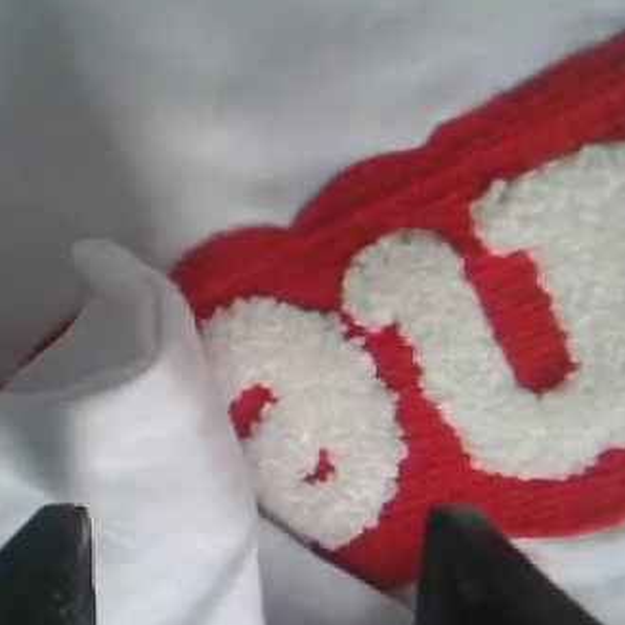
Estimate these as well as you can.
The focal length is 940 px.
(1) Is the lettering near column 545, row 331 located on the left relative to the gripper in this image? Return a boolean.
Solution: False
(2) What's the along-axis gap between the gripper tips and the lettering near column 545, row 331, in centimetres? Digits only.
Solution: 3.5
